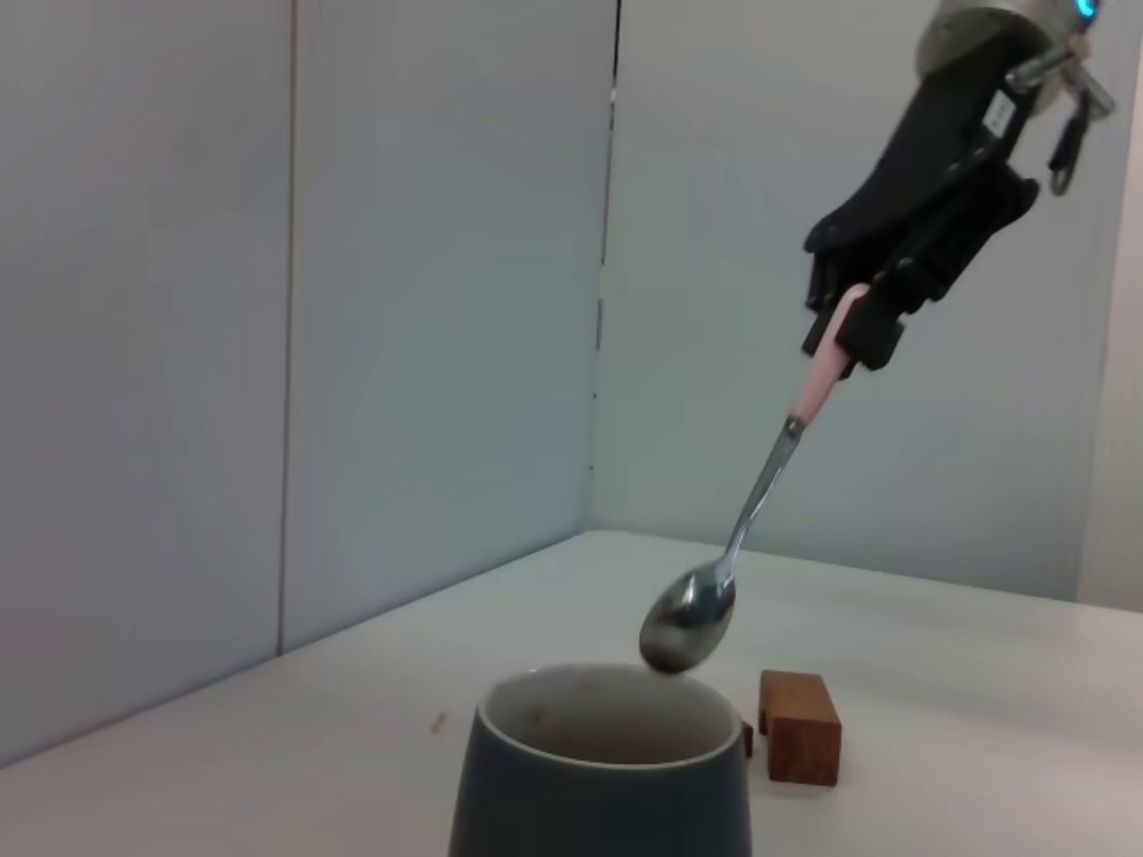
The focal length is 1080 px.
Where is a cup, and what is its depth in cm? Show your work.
Location: (561, 781)
Endpoints: (465, 761), (743, 761)
Span in pixels = 743 - 465 = 278 px
True span: about 7.9 cm
Depth = focal length * true span / span in pixels = 1080 * 7.9 / 278 = 30.7 cm
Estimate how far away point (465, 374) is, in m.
0.743
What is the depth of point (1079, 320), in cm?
80.4
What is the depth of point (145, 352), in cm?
49.8
